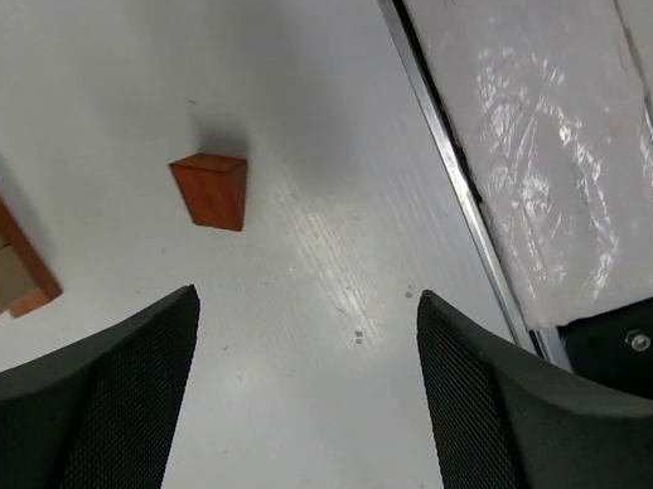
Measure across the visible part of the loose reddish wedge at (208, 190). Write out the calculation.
Actual span ≈ 3.5 cm
Edge pixels: (179, 187), (246, 195)
Span in the image = √((246 − 179)² + (195 − 187)²) = 67 px
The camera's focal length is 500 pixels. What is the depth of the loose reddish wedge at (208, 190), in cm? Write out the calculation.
Depth = focal length × actual span / span in the image = 500 × 3.5 / 67 = 26.1 cm
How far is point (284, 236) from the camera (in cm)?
28.2
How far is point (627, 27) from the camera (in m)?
0.23
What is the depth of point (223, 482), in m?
0.34
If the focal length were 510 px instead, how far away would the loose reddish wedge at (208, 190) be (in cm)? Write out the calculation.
Depth = focal length × actual span / span in the image = 510 × 3.5 / 67 = 26.6 cm
